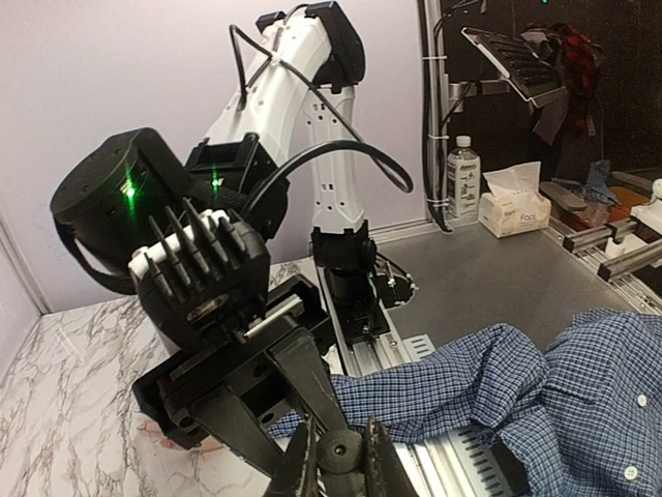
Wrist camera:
Is the camera closer to the surface at [326, 463] than to the surface at [601, 251]? Write 1 for yes and 0 for no.
=> 1
i need the depth for the surface at [332, 292]
(Unit: mm)
=> Around 578 millimetres.
Find the distance between the surface at [578, 126] and the camera. (Unit: mm)
=> I'd estimate 1149 millimetres.
Can you tell me whether the surface at [193, 136] or the surface at [130, 457] is closer to the camera?
=> The nearer one is the surface at [130, 457].
